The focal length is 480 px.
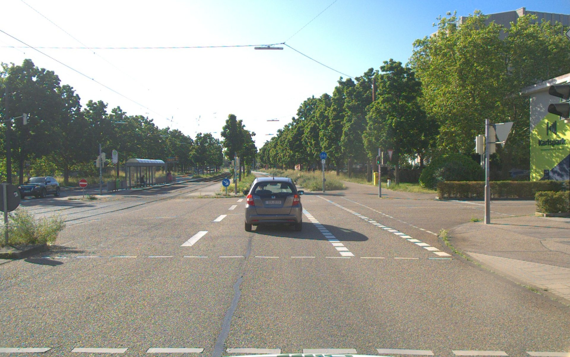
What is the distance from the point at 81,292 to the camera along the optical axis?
655 centimetres

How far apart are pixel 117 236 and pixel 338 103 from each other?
5500cm

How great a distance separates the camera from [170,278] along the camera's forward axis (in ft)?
25.0

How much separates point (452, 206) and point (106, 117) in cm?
6844

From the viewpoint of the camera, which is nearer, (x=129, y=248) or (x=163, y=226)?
(x=129, y=248)

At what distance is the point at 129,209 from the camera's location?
940 inches

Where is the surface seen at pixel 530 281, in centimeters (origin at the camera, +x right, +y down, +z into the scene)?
(378, 158, 751)

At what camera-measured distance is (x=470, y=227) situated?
48.4 ft

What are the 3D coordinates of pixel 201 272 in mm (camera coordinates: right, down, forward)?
(-1477, 1540, 8025)

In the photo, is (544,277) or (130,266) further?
(130,266)

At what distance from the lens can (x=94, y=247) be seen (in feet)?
36.2

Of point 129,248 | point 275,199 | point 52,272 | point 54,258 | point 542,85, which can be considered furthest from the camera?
point 542,85

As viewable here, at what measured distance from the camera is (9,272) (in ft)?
26.6

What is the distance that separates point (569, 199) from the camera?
64.4 ft

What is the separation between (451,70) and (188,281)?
1640 inches

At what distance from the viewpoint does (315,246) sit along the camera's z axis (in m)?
11.0

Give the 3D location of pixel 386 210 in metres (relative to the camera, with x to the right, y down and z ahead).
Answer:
(4.48, 1.53, 22.30)

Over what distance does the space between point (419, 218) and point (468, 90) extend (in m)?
28.8

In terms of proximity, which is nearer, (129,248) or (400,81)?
(129,248)

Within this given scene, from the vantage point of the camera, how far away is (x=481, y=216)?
18911mm

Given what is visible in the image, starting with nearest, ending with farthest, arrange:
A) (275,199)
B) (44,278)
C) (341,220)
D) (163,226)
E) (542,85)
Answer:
1. (44,278)
2. (275,199)
3. (163,226)
4. (341,220)
5. (542,85)

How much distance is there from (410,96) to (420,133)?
3.31 meters

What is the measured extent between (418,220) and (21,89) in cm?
5416
